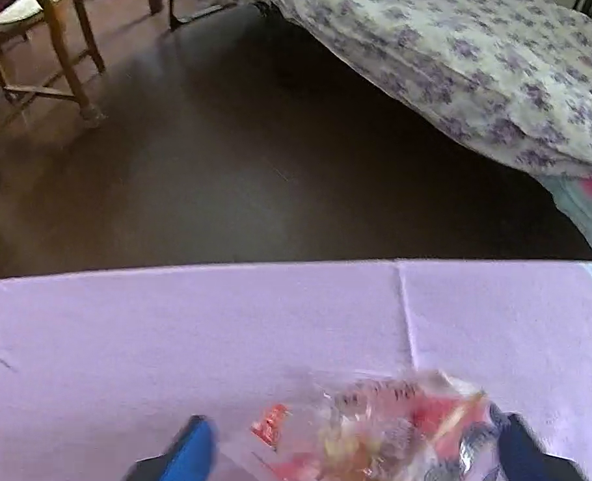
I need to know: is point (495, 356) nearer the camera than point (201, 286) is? yes
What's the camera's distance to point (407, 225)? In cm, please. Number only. 78.9
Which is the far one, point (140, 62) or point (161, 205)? point (140, 62)
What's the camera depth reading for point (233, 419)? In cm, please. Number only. 13.4
